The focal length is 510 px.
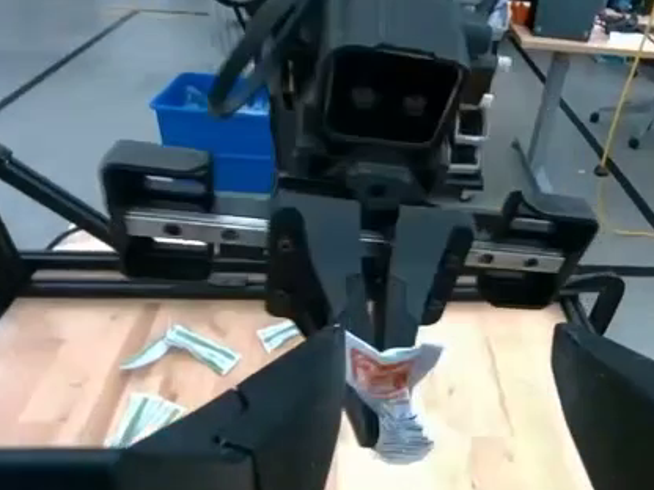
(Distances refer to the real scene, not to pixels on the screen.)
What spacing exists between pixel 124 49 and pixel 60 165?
1690 millimetres

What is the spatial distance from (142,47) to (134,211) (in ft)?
13.874

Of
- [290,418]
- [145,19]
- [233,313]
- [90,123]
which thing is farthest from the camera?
[145,19]

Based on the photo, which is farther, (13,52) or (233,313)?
(13,52)

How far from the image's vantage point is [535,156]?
2.575 metres

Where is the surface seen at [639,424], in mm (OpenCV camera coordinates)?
(45, 26, 68)

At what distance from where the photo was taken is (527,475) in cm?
48.1

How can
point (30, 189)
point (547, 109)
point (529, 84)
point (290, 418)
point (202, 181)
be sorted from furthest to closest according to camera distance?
point (529, 84) → point (547, 109) → point (30, 189) → point (202, 181) → point (290, 418)

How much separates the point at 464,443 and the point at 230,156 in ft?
6.605

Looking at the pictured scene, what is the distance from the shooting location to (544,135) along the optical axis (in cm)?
254.2

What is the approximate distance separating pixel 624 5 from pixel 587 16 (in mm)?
699

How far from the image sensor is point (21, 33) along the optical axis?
162.66 inches

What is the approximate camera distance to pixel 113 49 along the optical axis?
154.15 inches

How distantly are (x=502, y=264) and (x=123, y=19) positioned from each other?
5039mm

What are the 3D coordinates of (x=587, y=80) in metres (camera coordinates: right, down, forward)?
(2.065, -1.310, 3.816)

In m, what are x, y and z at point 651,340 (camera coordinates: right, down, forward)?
(1.175, 0.345, 1.688)

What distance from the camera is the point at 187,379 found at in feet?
1.949

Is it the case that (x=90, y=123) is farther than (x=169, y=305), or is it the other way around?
(x=90, y=123)

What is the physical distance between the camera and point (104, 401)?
57.6cm

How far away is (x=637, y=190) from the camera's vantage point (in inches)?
98.92

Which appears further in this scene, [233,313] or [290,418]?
[233,313]

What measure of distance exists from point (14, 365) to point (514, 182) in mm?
2349

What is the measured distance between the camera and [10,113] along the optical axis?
9.986 feet
